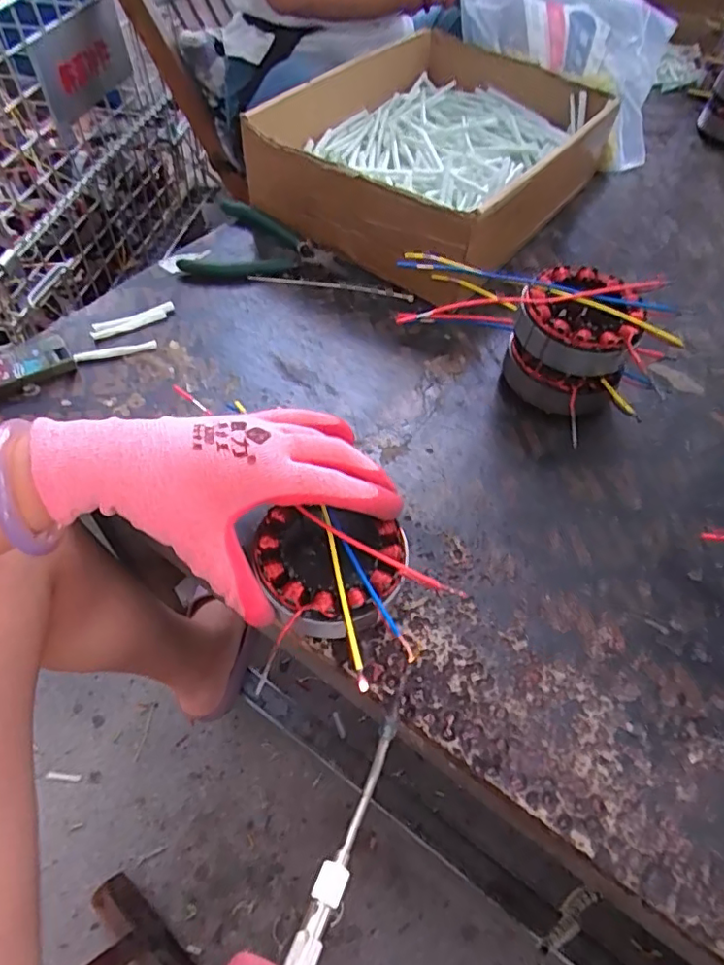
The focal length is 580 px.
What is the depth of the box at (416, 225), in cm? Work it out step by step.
Edge pixels: (249, 111), (540, 230)
Real size ≈ 32.9 cm
Size in pixels = sqrt((540 - 249)^2 + (230 - 111)^2) = 314 px
Depth = focal length * real size / size in pixels = 580 * 32.9 / 314 = 60.8 cm
